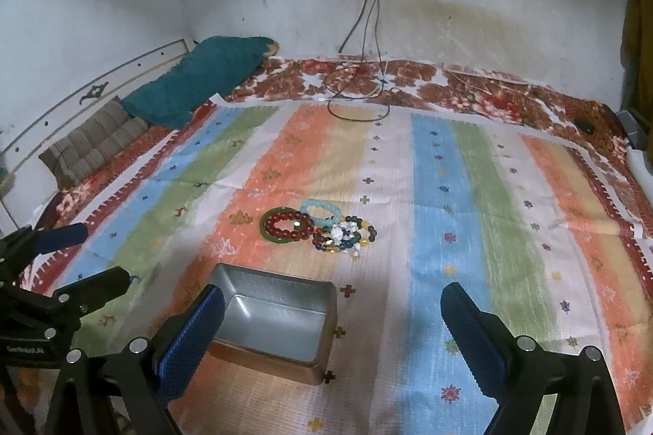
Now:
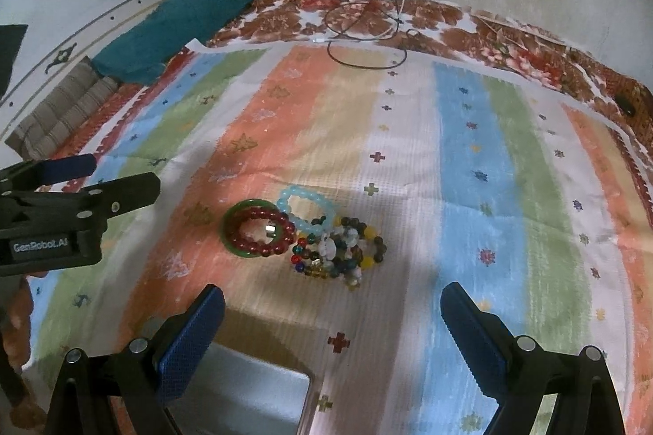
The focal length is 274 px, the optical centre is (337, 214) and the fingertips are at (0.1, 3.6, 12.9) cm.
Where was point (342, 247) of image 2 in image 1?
[346, 233]
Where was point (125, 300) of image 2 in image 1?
[180, 273]
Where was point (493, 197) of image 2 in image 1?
[454, 202]
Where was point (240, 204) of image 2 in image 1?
[273, 211]
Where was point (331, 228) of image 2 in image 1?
[338, 222]
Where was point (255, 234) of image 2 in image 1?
[286, 228]
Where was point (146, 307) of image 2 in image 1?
[199, 276]
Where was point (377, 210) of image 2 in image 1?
[369, 212]
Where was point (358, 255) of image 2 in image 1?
[358, 236]
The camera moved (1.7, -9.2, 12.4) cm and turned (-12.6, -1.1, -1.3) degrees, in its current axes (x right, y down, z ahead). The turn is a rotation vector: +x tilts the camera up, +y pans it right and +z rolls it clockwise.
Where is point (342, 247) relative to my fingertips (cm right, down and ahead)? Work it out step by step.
Same point in image 1: (346, 233)
Lens distortion: small
Without the rotation = (346, 233) rotated by (12.6, 1.1, 1.3) degrees = (352, 173)
Disparity in y = 173 - 247 = -74 px
Pixels from centre = 173 - 214 = -41 px
Depth = (focal length * move down - pixels from centre * move ahead) / disparity = (274 * (-9.2) - (-41) * 12.4) / (-74) = (-2520.8 - (-508.4)) / (-74) = -2012.4 / (-74) = 27.2 cm
Right of the camera = (x - centre x) * depth / focal length = (342 - 337) * 27.2 / 274 = 0.5 cm
Down from the camera = (y - centre y) * depth / focal length = (247 - 214) * 27.2 / 274 = 3.3 cm
Offset = (right, down, depth) - fingertips = (0.5, 3.3, 27.2) - (0.1, 3.6, 12.9) = (0.4, -0.3, 14.3) cm
Between the fingers? no
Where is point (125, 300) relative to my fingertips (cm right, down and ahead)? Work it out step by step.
Same point in image 1: (180, 273)
Lens distortion: too large to triangulate
Depth ≈ 22.9 cm
Right of the camera ≈ -24.0 cm
Down from the camera ≈ 9.7 cm
Offset = (right, down, depth) - fingertips = (-24.0, 9.7, 22.9) - (0.1, 3.6, 12.9) = (-24.1, 6.1, 10.0) cm
Between the fingers? no
